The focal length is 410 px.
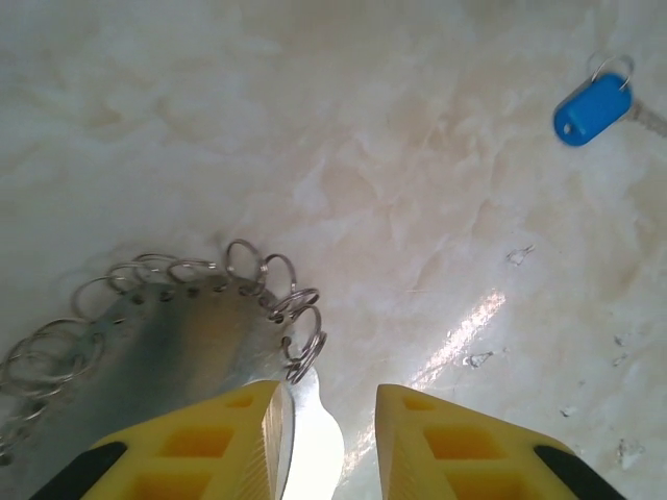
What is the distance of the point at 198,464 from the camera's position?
2.37 inches

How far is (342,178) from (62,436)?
14.4 centimetres

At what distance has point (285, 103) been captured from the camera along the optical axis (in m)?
0.171

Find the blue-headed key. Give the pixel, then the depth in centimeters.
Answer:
[593,107], 20.2 centimeters

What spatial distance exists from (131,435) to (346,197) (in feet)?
0.417

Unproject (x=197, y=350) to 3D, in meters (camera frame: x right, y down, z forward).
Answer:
(-0.050, 0.037, 0.157)

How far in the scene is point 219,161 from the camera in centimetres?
16.3

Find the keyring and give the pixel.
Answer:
[178,345]

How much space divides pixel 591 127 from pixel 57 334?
0.829 ft

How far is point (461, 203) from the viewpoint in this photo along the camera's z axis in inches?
7.37

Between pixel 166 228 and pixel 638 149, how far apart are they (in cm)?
23.7

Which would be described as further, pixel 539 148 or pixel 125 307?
pixel 539 148

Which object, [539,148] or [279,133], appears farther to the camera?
[539,148]

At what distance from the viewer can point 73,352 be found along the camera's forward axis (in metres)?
0.148

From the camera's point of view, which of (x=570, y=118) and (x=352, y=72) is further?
(x=570, y=118)

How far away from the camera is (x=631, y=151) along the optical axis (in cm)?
21.2

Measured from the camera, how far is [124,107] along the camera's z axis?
0.156 m

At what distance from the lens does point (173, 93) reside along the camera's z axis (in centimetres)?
16.1

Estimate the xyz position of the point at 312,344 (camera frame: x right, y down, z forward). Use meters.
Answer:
(-0.006, 0.037, 0.168)
